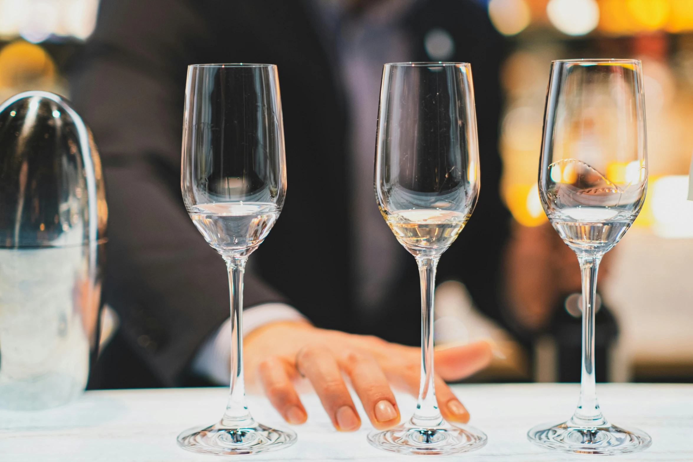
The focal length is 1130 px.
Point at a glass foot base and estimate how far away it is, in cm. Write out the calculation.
Pixel: (236, 440)
Edge pixels: (177, 440), (295, 438)
Span in the image = sqrt((295 - 177)^2 + (440 - 438)^2) = 118 px
Actual span ≈ 6.3 cm
Depth = focal length * actual span / span in the image = 1130 * 6.3 / 118 = 60.3 cm
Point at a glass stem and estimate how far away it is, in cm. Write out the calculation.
Pixel: (587, 375)
Edge pixels: (587, 427), (589, 255)
Span in the image = sqrt((589 - 587)^2 + (427 - 255)^2) = 172 px
Actual span ≈ 9.2 cm
Depth = focal length * actual span / span in the image = 1130 * 9.2 / 172 = 60.4 cm
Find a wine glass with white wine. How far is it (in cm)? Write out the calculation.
Pixel: (594, 212)
Edge pixels: (588, 453), (597, 59)
Span in the image = sqrt((597 - 588)^2 + (453 - 59)^2) = 394 px
Actual span ≈ 20.5 cm
Depth = focal length * actual span / span in the image = 1130 * 20.5 / 394 = 58.8 cm
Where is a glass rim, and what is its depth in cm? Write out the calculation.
Pixel: (600, 60)
Edge pixels: (552, 60), (640, 61)
Span in the image = sqrt((640 - 552)^2 + (61 - 60)^2) = 88 px
Actual span ≈ 4.5 cm
Depth = focal length * actual span / span in the image = 1130 * 4.5 / 88 = 57.8 cm
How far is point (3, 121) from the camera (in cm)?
64.9
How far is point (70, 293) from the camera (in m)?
0.649
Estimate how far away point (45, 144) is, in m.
0.649
